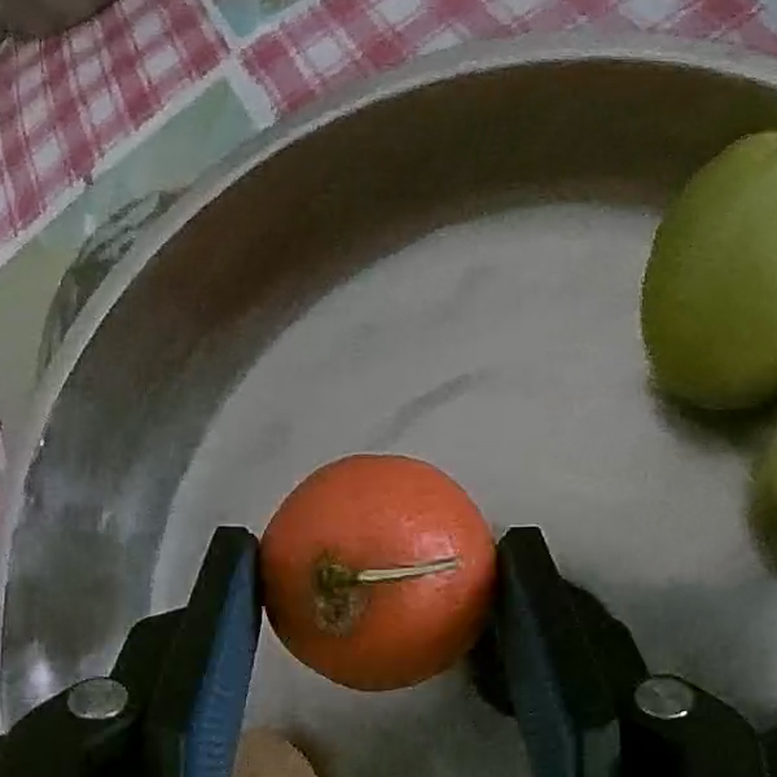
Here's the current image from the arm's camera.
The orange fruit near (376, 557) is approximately 1.4 in in width.
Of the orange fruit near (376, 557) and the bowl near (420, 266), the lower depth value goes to the orange fruit.
